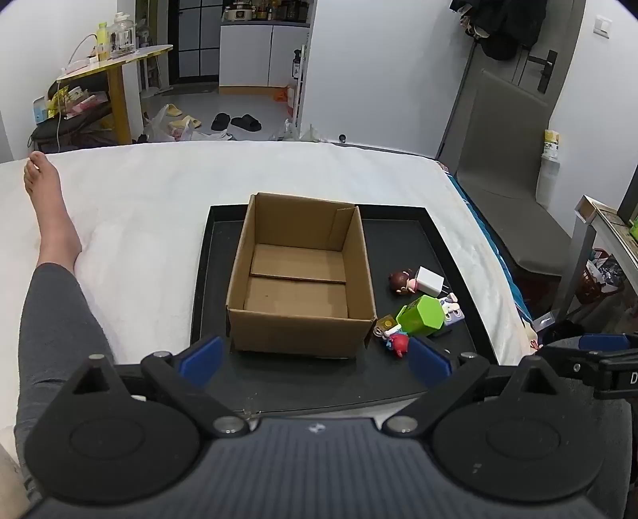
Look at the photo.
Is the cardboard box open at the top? Yes, it is open.
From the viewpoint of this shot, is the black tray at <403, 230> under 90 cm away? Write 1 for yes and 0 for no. 1
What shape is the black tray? Rectangular
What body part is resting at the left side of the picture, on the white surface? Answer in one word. Foot
